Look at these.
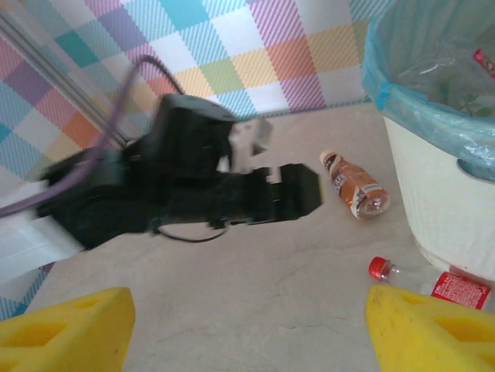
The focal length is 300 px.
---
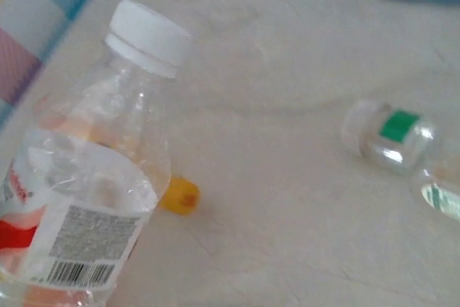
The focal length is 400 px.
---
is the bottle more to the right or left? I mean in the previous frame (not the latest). right
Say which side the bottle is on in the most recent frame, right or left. left
